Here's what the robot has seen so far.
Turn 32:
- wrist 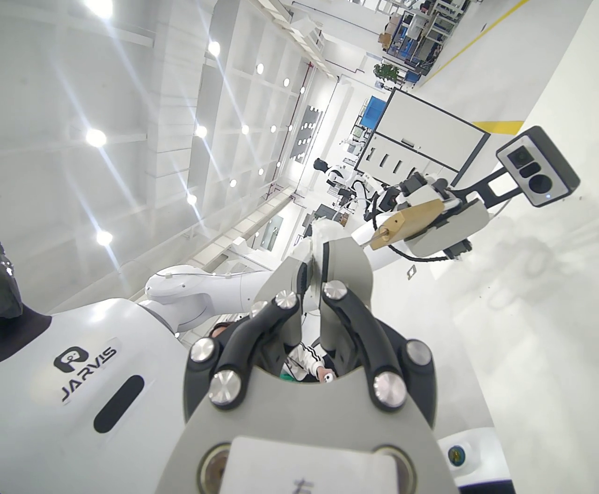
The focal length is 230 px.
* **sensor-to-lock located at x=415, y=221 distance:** 14.7cm.
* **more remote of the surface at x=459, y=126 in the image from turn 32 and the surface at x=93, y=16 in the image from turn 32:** The surface at x=93, y=16 in the image from turn 32.
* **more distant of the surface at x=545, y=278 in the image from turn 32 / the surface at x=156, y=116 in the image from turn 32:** The surface at x=156, y=116 in the image from turn 32.
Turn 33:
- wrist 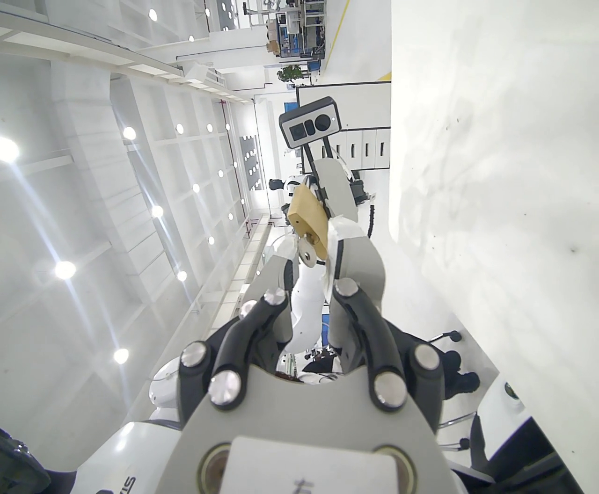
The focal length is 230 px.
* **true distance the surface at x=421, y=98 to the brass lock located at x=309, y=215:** 32.4cm.
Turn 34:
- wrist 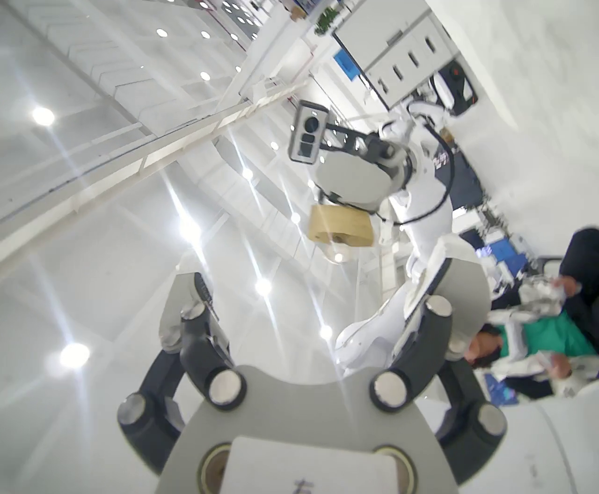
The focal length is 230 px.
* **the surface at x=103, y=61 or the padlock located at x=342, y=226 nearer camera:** The padlock located at x=342, y=226.
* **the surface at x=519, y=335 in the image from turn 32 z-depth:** 25.8cm.
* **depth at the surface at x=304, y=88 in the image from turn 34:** 591.2cm.
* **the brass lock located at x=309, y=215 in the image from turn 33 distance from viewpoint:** 14.0cm.
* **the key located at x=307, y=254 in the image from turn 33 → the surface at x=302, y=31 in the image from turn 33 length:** 589.1cm.
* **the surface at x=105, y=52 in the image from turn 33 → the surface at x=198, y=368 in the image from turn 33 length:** 461.5cm.
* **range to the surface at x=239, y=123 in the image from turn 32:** 458.0cm.
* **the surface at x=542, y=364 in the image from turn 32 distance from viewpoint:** 21.7cm.
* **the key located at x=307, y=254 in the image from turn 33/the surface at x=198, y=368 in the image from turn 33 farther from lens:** The key located at x=307, y=254 in the image from turn 33.
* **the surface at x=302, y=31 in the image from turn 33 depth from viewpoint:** 429.8cm.
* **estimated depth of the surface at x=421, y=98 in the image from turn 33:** 33.1cm.
